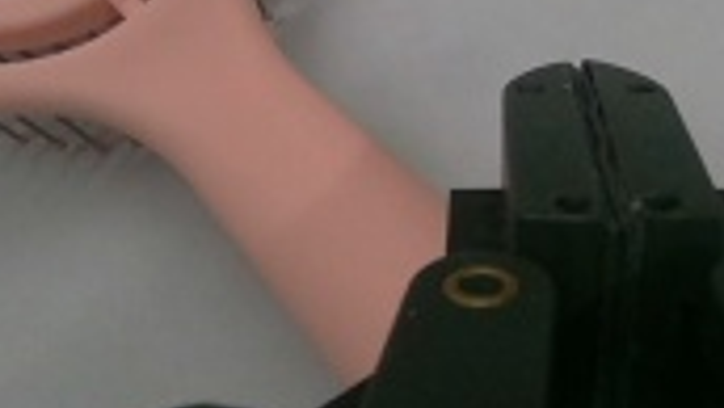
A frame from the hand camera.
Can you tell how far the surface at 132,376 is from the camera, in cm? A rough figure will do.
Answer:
13 centimetres
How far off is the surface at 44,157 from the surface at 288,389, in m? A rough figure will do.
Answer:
0.05 metres
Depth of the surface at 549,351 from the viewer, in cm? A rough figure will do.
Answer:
7 centimetres
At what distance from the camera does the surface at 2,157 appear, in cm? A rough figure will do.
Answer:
15 centimetres
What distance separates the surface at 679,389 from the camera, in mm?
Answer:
80 millimetres
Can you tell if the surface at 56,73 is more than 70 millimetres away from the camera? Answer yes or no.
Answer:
yes
